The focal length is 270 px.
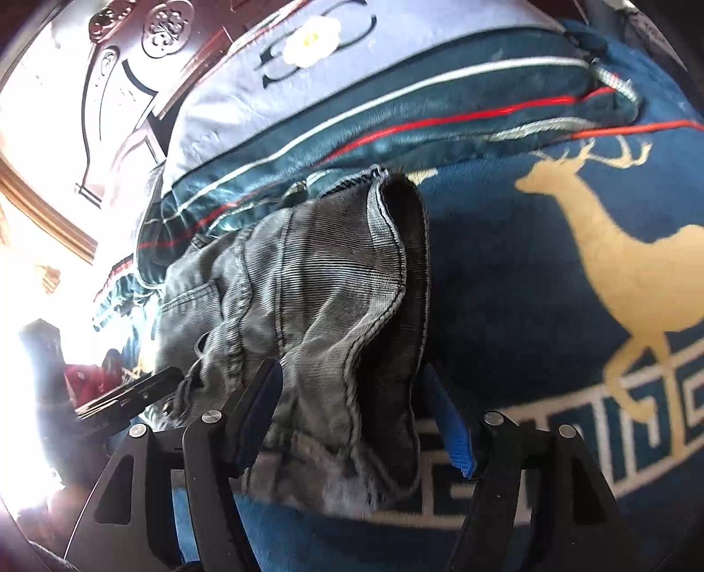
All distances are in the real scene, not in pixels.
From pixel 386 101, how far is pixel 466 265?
0.17m

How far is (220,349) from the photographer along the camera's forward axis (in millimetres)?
153

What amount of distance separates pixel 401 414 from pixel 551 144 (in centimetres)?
21.9

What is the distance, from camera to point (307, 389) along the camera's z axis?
4.38 inches

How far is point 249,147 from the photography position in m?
0.29

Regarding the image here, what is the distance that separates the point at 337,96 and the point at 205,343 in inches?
10.33

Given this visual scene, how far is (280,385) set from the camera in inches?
4.36

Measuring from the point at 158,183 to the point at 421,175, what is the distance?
0.49 metres

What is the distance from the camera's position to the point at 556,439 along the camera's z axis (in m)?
0.06

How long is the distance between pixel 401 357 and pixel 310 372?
0.134 ft

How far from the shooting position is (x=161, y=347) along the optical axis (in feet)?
0.65

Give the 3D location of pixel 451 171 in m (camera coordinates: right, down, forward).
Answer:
(0.081, -0.097, 0.188)

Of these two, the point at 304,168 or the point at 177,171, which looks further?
the point at 177,171

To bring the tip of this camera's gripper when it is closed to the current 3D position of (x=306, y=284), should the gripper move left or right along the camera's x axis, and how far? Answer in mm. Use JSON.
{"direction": "left", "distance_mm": 23}

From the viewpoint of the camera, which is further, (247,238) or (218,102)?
(218,102)

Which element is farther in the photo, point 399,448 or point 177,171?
point 177,171

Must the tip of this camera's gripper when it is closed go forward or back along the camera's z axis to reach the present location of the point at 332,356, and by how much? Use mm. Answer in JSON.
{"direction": "back", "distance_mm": 20}

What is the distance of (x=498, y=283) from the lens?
0.14 meters

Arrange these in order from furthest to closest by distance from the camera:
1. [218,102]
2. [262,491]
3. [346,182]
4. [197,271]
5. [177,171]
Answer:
[177,171] > [218,102] > [197,271] > [346,182] > [262,491]

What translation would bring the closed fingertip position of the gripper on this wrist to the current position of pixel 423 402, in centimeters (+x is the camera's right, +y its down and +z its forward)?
(3.9, 2.3, 0.6)

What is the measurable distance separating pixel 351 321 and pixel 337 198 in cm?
7.1

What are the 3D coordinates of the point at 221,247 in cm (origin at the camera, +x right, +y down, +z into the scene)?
(-9.9, -3.7, 19.2)

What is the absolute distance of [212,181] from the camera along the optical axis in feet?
1.03

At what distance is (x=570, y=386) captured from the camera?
0.10m

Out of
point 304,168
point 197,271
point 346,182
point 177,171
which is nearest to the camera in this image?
point 346,182

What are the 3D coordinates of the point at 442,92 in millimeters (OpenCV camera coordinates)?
(79, -172, 174)

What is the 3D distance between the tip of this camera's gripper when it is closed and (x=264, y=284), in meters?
0.07
